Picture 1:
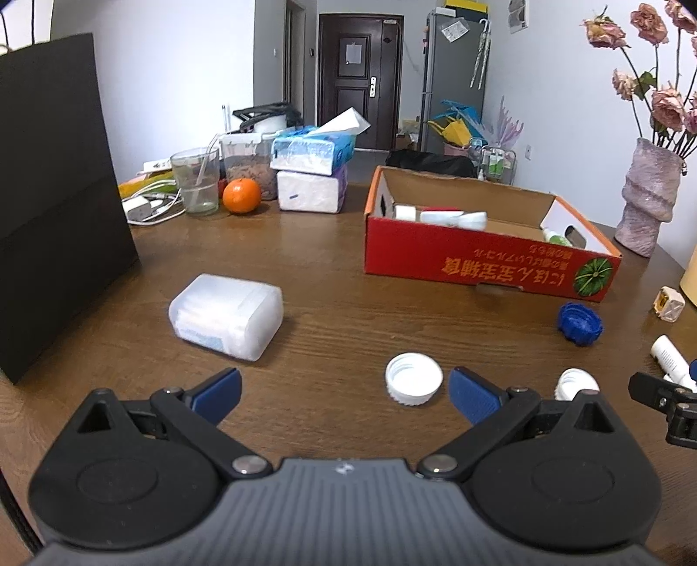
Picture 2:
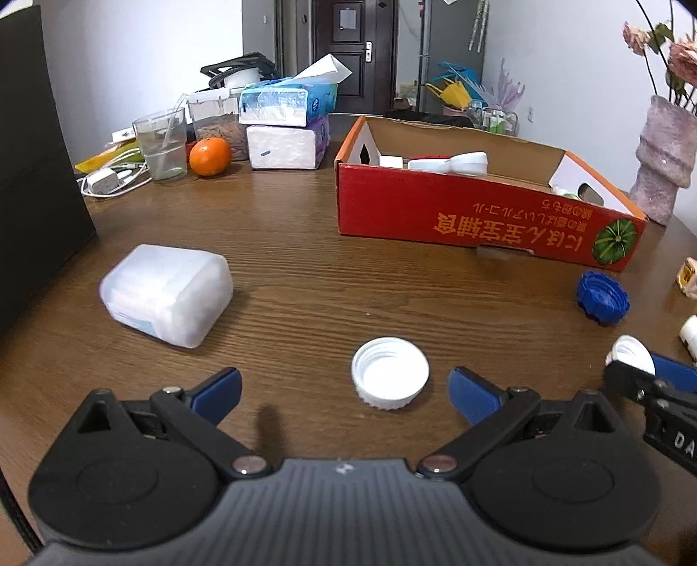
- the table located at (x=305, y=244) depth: 29.0cm
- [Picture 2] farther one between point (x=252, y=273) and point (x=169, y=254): Point (x=252, y=273)
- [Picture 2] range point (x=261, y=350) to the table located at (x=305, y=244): 12.1cm
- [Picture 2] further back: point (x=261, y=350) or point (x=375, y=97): Point (x=375, y=97)
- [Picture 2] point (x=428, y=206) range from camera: 26.4cm
